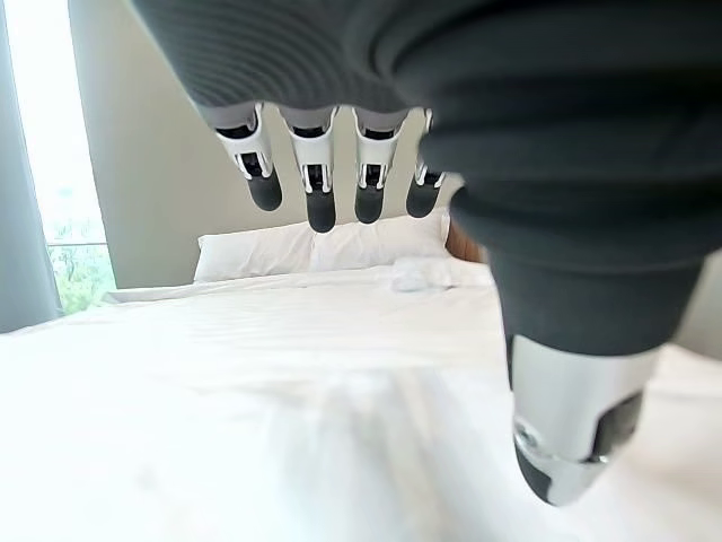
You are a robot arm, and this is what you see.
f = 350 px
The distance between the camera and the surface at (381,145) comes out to 14.8cm.
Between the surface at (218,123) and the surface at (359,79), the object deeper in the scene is the surface at (218,123).
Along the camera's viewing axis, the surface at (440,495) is 18.5cm out.
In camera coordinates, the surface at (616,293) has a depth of 5.9cm.
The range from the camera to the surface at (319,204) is 18.0cm.
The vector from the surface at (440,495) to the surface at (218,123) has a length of 19.5cm.
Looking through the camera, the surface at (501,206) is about 6.1cm away.
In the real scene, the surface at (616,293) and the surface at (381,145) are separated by 11.4cm, point to point.
